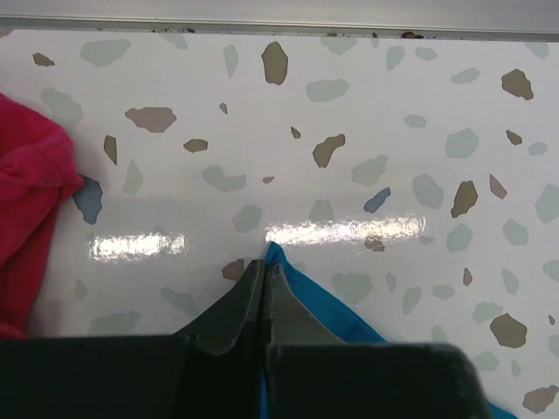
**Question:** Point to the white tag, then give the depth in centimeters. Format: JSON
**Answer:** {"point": null, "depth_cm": null}

**Question:** Locate the magenta shirt and estimate the distance from the camera (centimeters). Format: JSON
**Answer:** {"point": [26, 201], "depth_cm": 12.1}

**Question:** is there a teal cloth here
Format: JSON
**Answer:** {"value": true}

**Question:** From this vantage point, how far off is the spot at (472, 333)? (in centimeters) Format: JSON
**Answer:** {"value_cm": 16.7}

**Question:** What's the range from the camera to the spot at (245, 35)? (in centimeters) Format: JSON
**Answer:** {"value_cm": 15.7}

